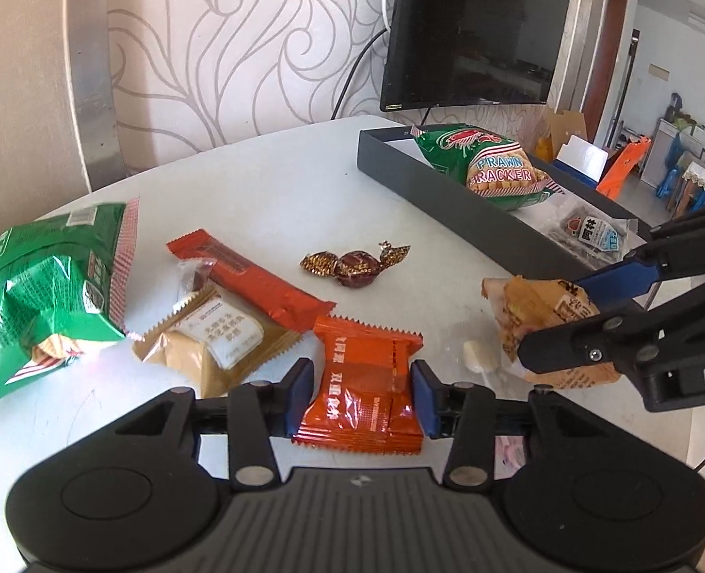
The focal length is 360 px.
Q: For the brown candy located at (x=354, y=266) and the small white candy located at (x=480, y=358), which is farther from the camera?
A: the small white candy B: the brown candy
A: B
Q: So how far away from us is the orange snack packet located at (x=363, y=392) in this picture?
A: 141 mm B: 79 mm
A: A
Q: Compare the depth of the black monitor located at (x=475, y=42) and the red bar located at (x=252, y=280); which is closer to the camera?
A: the red bar B: the black monitor
A: A
